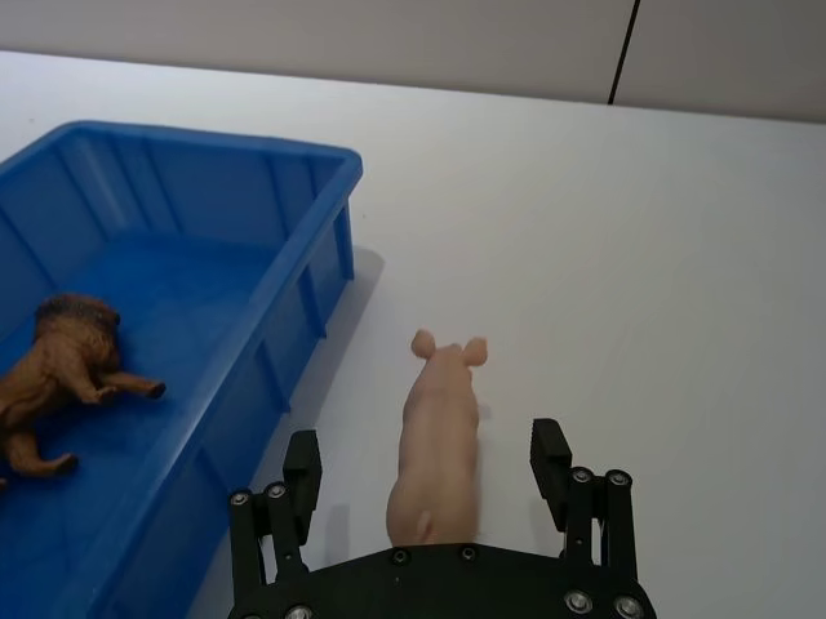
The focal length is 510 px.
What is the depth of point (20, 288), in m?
0.27
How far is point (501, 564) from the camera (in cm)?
10.8
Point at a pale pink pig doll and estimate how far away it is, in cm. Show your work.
Pixel: (439, 437)
Edges: (400, 436), (478, 445)
Size in the image = sqrt((478 - 400)^2 + (445 - 436)^2) = 79 px
Physical size ≈ 2.7 cm
Distance from the camera = focal length * physical size / size in the image = 510 * 2.7 / 79 = 17.4 cm
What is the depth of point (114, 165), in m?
0.29
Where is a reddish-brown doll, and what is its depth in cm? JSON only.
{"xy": [58, 368], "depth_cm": 20.7}
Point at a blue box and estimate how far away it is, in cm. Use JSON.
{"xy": [194, 137], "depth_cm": 27.4}
